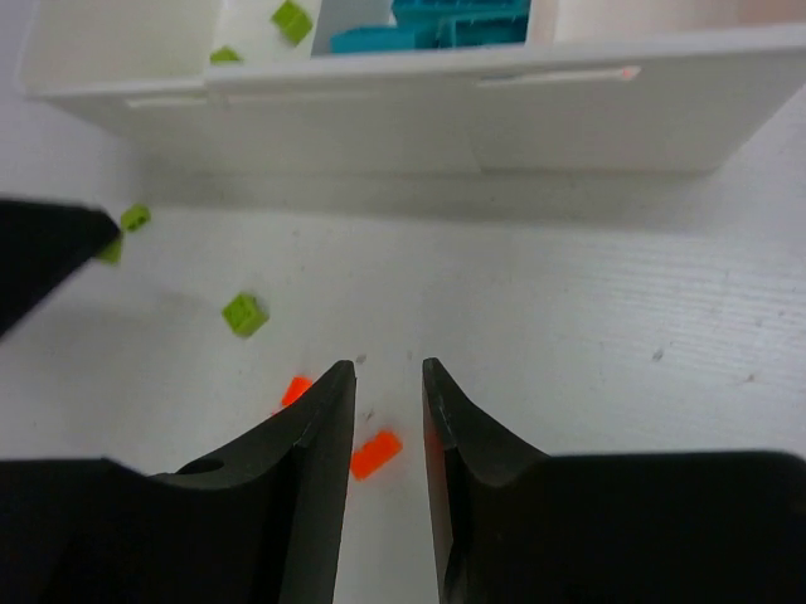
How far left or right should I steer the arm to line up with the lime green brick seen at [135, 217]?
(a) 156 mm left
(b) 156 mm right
a
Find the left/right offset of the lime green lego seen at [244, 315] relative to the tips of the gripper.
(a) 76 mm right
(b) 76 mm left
b
